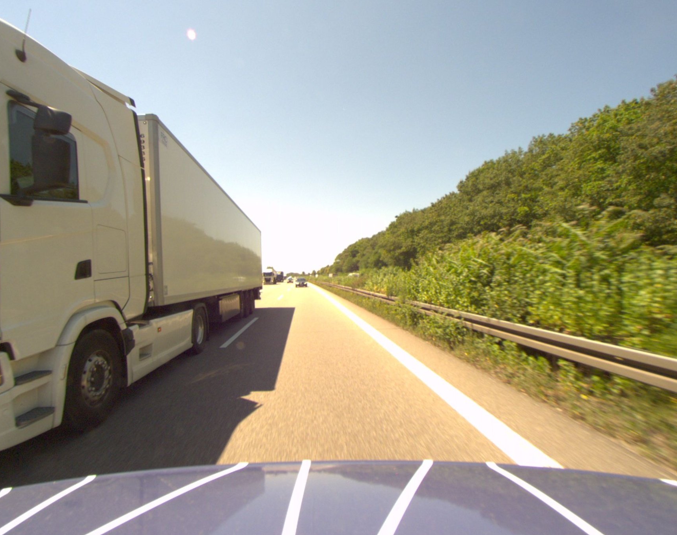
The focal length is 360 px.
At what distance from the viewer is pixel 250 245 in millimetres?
14607

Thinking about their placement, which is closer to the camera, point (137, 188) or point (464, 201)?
point (137, 188)

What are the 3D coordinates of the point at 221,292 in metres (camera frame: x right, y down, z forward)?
(-3.10, 0.65, 9.11)

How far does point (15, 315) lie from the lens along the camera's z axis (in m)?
2.61

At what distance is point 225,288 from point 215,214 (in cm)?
207

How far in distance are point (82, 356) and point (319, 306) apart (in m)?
15.7

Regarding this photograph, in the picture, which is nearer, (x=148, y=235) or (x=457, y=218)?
(x=148, y=235)

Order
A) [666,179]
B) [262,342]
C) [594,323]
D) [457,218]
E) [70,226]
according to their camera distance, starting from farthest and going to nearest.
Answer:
[457,218], [666,179], [262,342], [594,323], [70,226]

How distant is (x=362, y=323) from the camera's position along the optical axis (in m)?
12.2

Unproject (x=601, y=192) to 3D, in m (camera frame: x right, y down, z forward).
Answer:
(23.71, -6.76, 35.41)

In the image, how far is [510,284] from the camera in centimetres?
669

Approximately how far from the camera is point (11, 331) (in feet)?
8.46

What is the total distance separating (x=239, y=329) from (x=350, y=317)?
4381mm

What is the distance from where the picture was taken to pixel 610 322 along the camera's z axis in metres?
4.60

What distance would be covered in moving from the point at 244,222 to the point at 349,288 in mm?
13335

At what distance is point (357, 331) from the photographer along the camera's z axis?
34.3ft

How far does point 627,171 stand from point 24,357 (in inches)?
1446

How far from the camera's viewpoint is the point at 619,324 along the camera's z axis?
4538mm

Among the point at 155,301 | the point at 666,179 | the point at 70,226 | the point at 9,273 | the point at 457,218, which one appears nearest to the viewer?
the point at 9,273

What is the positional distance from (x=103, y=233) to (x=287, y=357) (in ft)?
14.5

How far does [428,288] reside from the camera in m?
9.00

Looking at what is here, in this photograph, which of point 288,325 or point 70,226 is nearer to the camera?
point 70,226

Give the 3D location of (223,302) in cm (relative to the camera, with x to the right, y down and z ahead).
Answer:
(-325, 99, 972)
